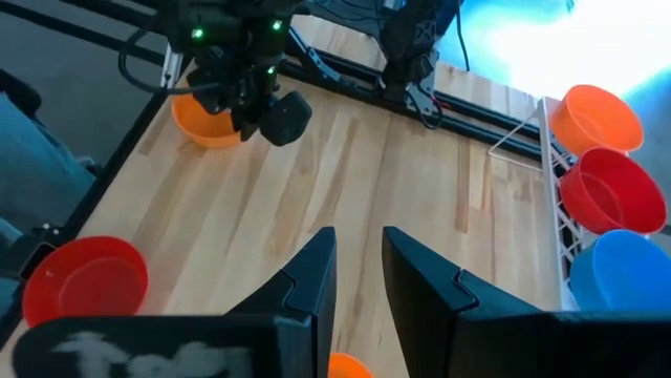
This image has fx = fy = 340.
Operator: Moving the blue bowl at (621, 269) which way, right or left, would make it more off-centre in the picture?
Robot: Right
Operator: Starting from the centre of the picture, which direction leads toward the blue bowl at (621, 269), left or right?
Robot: Right
